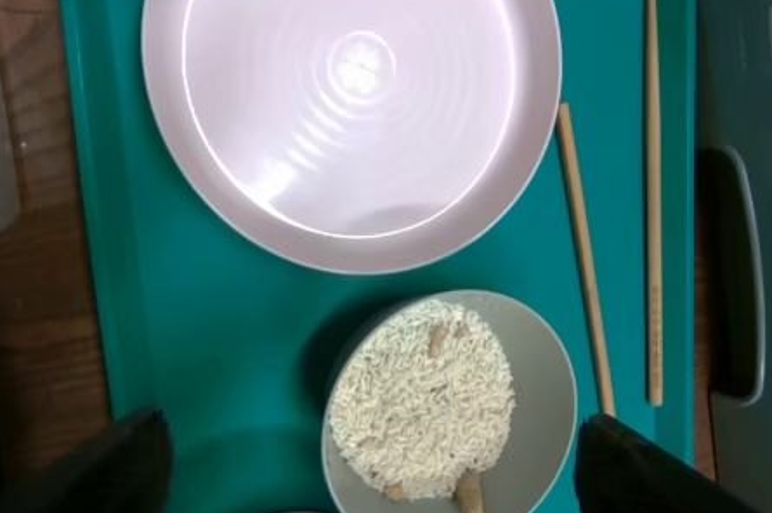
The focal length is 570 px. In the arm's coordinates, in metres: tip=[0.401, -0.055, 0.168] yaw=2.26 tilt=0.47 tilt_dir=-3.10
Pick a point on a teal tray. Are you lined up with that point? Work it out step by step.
Teal tray: pixel (226, 321)
Going straight down, the gripper lands at: (264, 279)
Offset right in the image ≈ -0.017 m
Offset up in the image ≈ -0.019 m
Image right, in the arm's axes = (cos(yaw), sin(yaw)) = (cos(2.26), sin(2.26)) = (-0.636, 0.772)
Image up, in the arm's axes = (-sin(yaw), cos(yaw)) = (-0.772, -0.636)
Move = offset right × image right + offset up × image up = -0.017 × (-0.636, 0.772) + (-0.019) × (-0.772, -0.636) = (0.025, -0.001) m
Target = tip + move = (0.401, -0.055) + (0.025, -0.001) = (0.426, -0.056) m
Distance to move = √(0.025² + (-0.001)²) = 0.025 m
Lined up (within 0.02 m)? 0.025 ≥ 0.02, so no
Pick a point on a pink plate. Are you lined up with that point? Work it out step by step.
Pink plate: pixel (353, 38)
Going straight down, the gripper lands at: (264, 279)
Offset right in the image ≈ 0.039 m
Offset up in the image ≈ 0.109 m
Image right, in the arm's axes = (cos(yaw), sin(yaw)) = (cos(2.26), sin(2.26)) = (-0.636, 0.772)
Image up, in the arm's axes = (-sin(yaw), cos(yaw)) = (-0.772, -0.636)
Move = offset right × image right + offset up × image up = 0.039 × (-0.636, 0.772) + 0.109 × (-0.772, -0.636) = (-0.109, -0.039) m
Target = tip + move = (0.401, -0.055) + (-0.109, -0.039) = (0.292, -0.094) m
Distance to move = √((-0.109)² + (-0.039)²) = 0.116 m
Lined up (within 0.02 m)? 0.116 ≥ 0.02, so no
